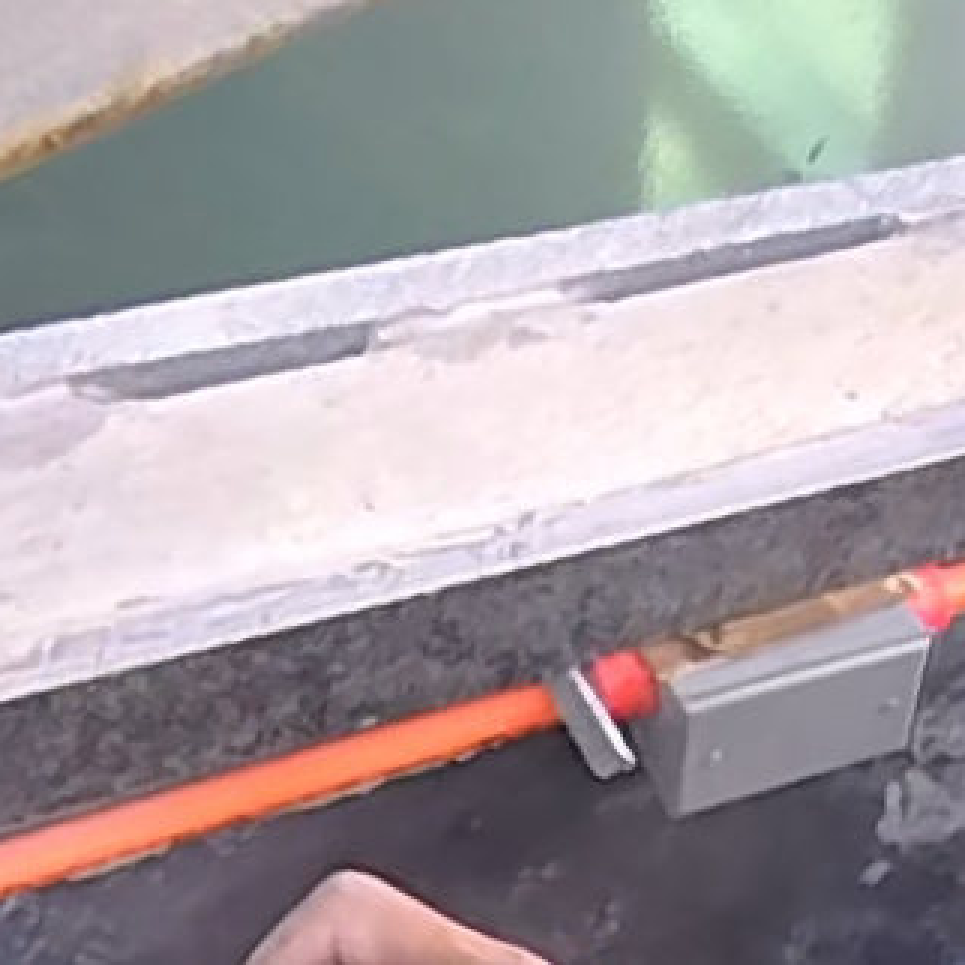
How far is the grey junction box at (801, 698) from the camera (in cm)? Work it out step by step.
Opposite edges: (632, 734), (933, 640)
Physical size ≈ 13.5 cm
Size in pixels = √((933 − 632)² + (734 − 640)²) = 315 px
Focal length ≈ 1710 px
Distance from the camera = focal length × physical size ÷ size in pixels = 1710 × 13.5 ÷ 315 = 73.3 cm
